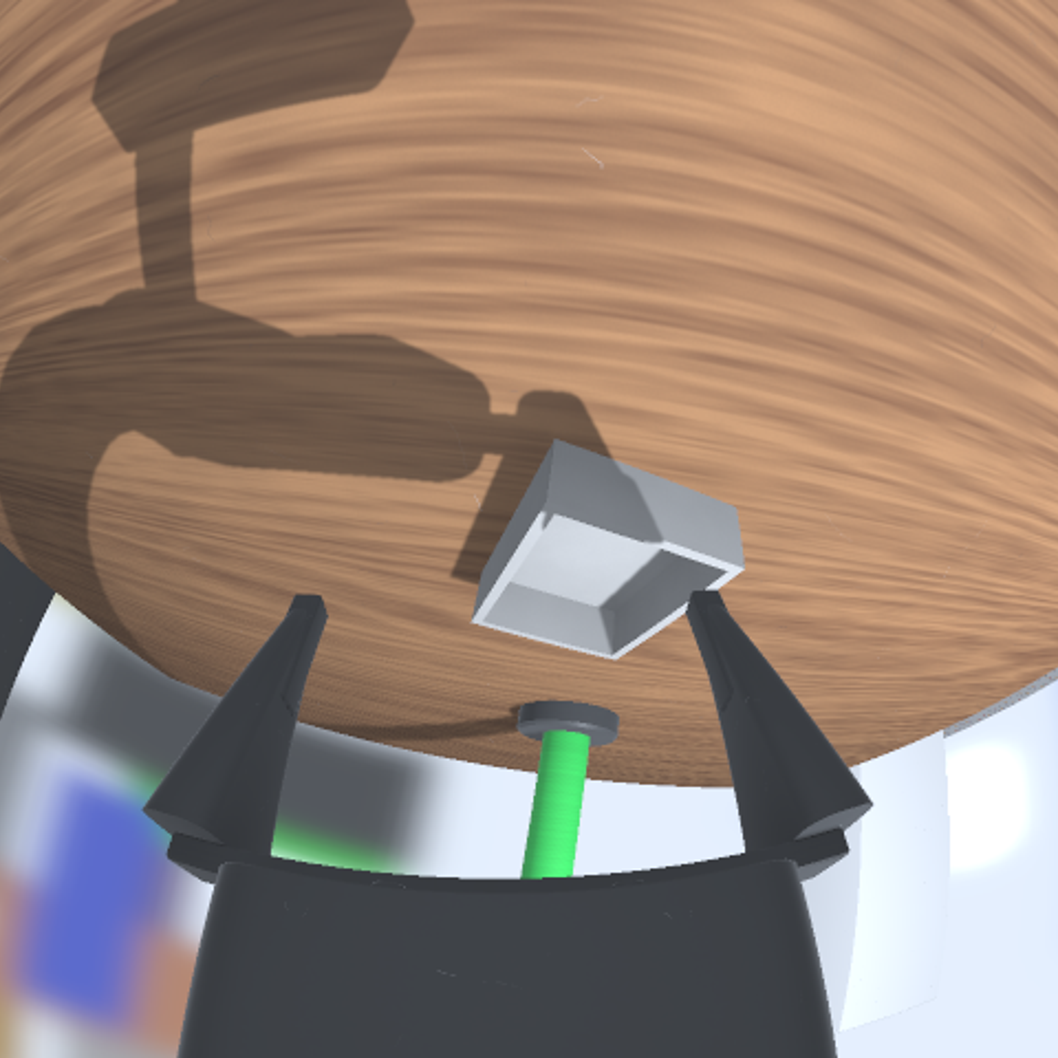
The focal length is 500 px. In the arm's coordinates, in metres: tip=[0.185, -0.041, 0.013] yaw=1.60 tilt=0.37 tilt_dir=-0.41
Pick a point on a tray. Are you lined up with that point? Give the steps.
Tray: at (598, 567)
Spot straight below the gripper: (535, 445)
Offset right in the image ≈ 0.031 m
Offset up in the image ≈ -0.065 m
Image right, in the arm's axes = (cos(yaw), sin(yaw)) = (cos(1.60), sin(1.60)) = (-0.029, 1.000)
Image up, in the arm's axes = (-sin(yaw), cos(yaw)) = (-1.000, -0.029)
Move = offset right · image right + offset up · image up = 0.031 · (-0.029, 1.000) + (-0.065) · (-1.000, -0.029) = (0.064, 0.033) m
Target = tip + move = (0.185, -0.041) + (0.064, 0.033) = (0.249, -0.008) m
Length of the move = √(0.064² + 0.033²) = 0.072 m
Lined up (within 0.02 m)? 0.072 ≥ 0.02, so no
